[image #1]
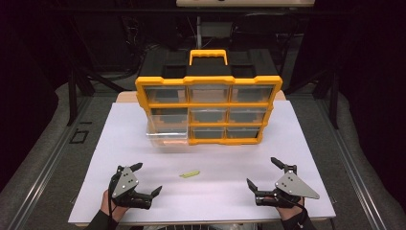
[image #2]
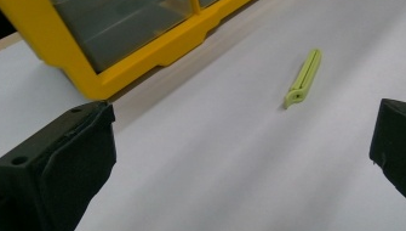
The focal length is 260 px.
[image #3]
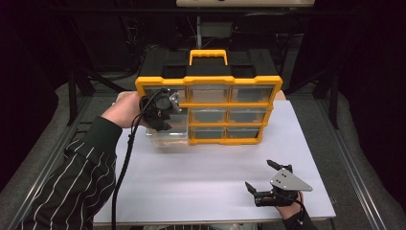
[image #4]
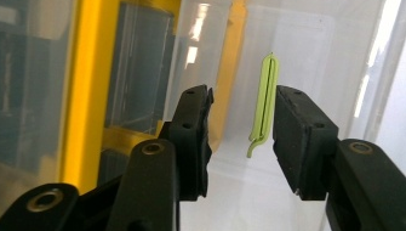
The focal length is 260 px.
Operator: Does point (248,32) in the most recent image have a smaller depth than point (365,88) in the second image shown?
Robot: nope
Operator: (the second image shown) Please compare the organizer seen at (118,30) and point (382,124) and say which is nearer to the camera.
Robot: point (382,124)
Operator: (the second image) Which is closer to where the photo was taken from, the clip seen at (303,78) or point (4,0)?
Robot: point (4,0)
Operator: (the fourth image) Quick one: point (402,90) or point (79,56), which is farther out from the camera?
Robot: point (402,90)
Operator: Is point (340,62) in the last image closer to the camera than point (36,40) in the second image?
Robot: nope
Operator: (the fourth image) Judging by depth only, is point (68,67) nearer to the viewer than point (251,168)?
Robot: yep
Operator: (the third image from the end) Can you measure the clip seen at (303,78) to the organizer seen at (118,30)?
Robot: 16 cm
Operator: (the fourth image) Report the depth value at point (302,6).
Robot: 26 cm
